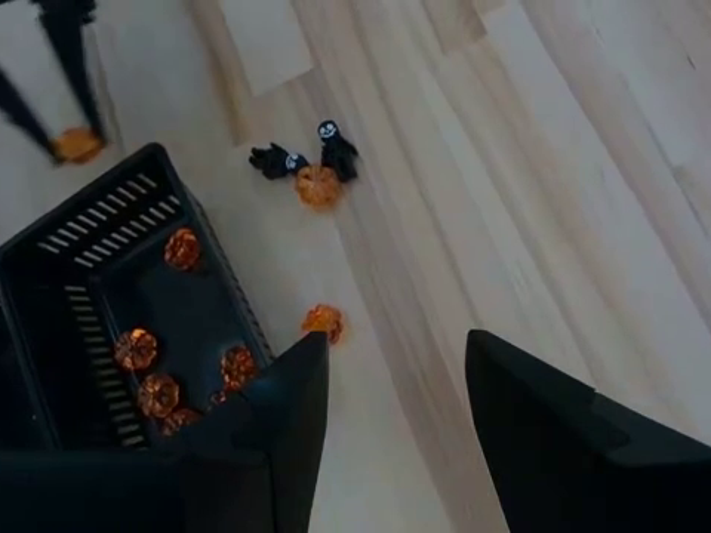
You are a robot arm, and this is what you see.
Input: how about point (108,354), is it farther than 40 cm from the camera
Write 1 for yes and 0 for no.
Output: 0
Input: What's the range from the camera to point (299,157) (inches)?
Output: Estimated at 10.7 in.
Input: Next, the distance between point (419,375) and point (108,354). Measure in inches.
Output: I get 7.0 in.
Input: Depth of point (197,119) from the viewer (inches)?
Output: Its depth is about 12.0 in.
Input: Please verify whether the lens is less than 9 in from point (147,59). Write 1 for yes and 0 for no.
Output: 0
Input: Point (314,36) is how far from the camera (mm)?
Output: About 297 mm from the camera.
